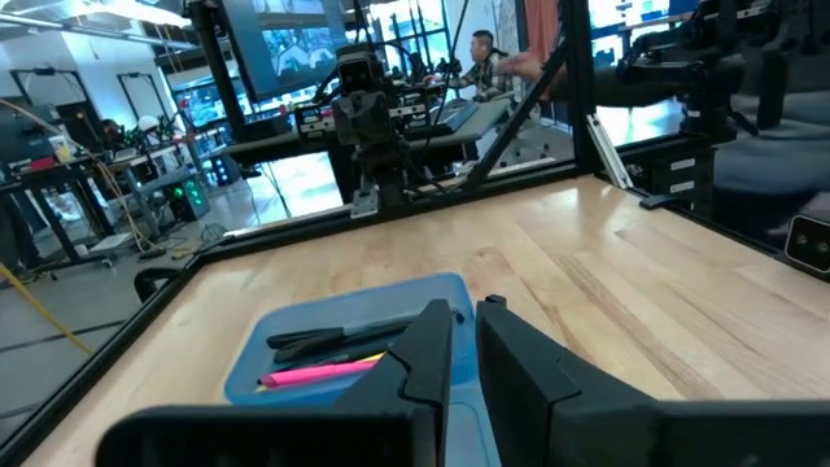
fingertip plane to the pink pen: 8.2 inches.
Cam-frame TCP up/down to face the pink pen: Down.
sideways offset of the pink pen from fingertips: Left 4.7 inches.
